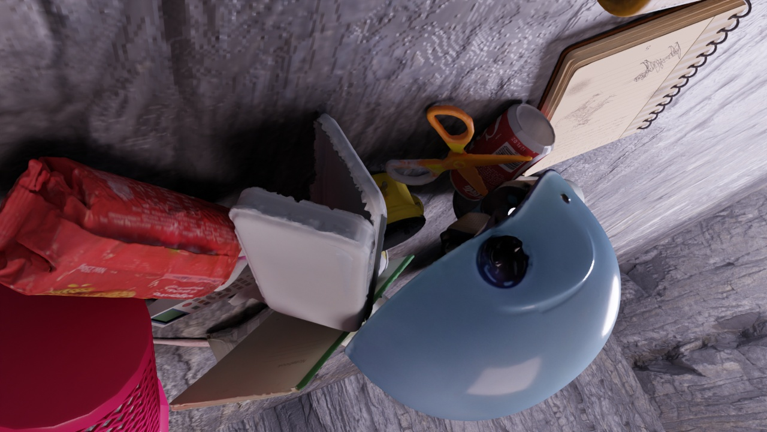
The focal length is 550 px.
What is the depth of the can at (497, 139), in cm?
50.9
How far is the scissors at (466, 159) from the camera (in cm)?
47.1
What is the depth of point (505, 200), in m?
0.650
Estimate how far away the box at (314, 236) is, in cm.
43.4
